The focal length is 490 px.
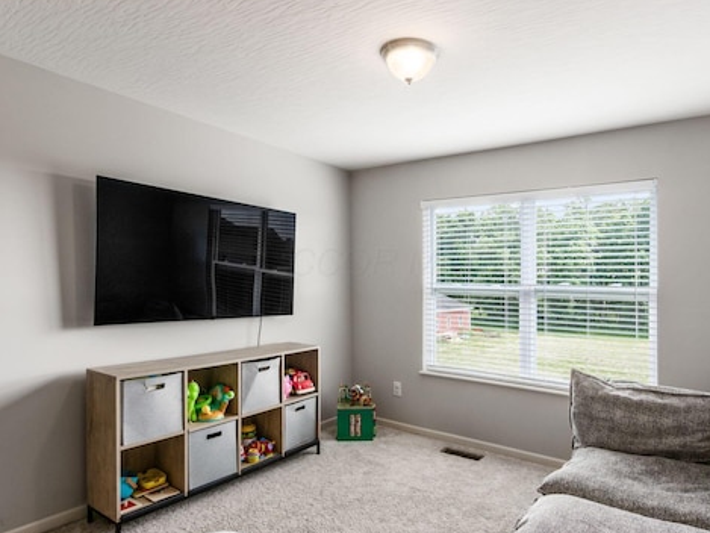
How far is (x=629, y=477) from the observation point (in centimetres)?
205

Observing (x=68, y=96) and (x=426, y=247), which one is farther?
(x=426, y=247)

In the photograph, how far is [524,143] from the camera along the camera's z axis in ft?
11.9

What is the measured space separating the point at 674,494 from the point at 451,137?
255cm

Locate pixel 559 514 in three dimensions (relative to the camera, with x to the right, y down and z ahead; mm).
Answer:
(745, 899, 1739)

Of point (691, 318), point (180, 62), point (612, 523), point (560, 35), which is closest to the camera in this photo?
point (612, 523)

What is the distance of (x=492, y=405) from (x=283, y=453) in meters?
1.62

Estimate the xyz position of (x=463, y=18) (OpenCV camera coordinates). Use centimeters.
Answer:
(44, -100, 194)

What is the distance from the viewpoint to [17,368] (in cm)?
257

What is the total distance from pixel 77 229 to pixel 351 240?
7.93ft

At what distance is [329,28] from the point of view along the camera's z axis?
206 centimetres

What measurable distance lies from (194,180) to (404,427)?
2.65 m

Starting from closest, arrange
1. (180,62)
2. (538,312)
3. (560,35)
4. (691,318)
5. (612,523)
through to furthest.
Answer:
(612,523) < (560,35) < (180,62) < (691,318) < (538,312)

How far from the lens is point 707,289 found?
9.55 feet

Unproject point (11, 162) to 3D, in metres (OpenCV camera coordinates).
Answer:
(-1.71, -0.52, 2.55)

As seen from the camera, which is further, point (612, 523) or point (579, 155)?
point (579, 155)

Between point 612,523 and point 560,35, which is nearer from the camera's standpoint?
point 612,523

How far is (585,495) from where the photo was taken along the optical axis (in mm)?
1964

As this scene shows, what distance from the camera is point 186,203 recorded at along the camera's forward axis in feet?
10.2

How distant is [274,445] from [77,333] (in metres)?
1.47

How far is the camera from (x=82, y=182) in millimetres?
2807

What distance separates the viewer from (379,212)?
14.7 feet

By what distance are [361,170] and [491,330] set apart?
6.29ft
